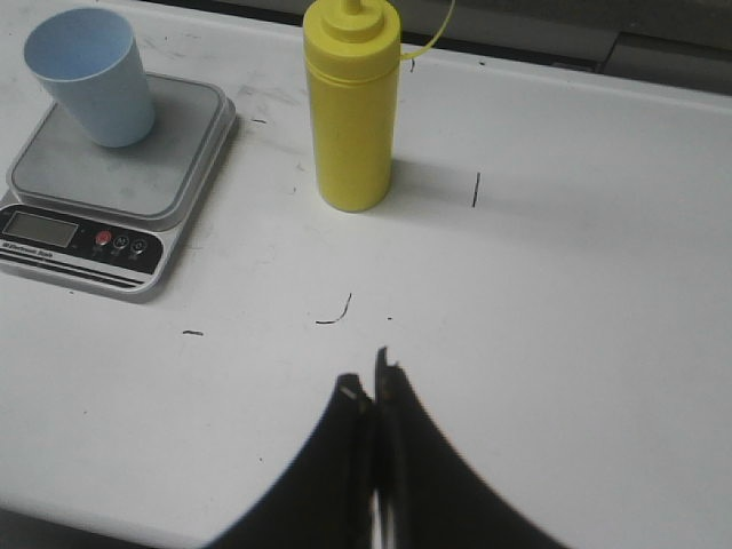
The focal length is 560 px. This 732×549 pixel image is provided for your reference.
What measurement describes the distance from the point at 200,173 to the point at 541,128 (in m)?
0.308

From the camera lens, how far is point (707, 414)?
39.3cm

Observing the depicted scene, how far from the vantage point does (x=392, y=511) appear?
73 mm

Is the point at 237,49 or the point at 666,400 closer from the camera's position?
the point at 666,400

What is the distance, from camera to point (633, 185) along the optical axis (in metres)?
0.492

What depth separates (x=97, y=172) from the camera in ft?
1.454

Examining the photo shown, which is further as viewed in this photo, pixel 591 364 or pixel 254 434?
pixel 591 364

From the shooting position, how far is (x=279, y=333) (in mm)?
421

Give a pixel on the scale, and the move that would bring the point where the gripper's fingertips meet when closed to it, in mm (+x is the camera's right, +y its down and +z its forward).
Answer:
(109, 189), offset (-198, -87, 319)

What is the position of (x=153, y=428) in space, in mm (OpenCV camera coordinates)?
(-142, 114, 385)

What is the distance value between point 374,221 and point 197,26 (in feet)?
0.968

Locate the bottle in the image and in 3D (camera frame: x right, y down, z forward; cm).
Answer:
(352, 109), at (-0.6, -9.8, 36.4)

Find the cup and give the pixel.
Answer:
(93, 76)

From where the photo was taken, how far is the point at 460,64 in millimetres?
563

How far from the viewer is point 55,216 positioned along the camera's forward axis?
1.447ft

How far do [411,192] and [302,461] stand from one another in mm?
419

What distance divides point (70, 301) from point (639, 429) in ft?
1.383

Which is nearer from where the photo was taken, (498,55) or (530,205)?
(530,205)

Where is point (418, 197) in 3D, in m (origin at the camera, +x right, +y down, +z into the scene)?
(0.048, -0.055, 0.484)

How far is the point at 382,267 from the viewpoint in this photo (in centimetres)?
45.0
